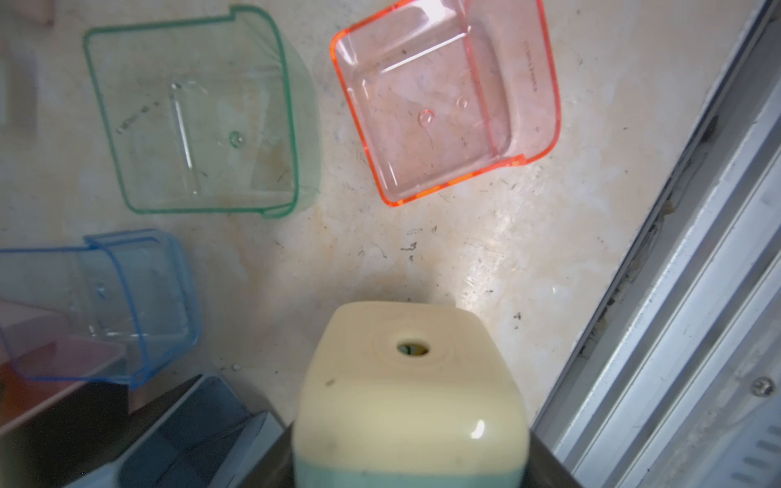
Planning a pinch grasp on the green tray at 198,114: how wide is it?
Approximately 76 mm.
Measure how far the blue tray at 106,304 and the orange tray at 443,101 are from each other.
roughly 167 mm
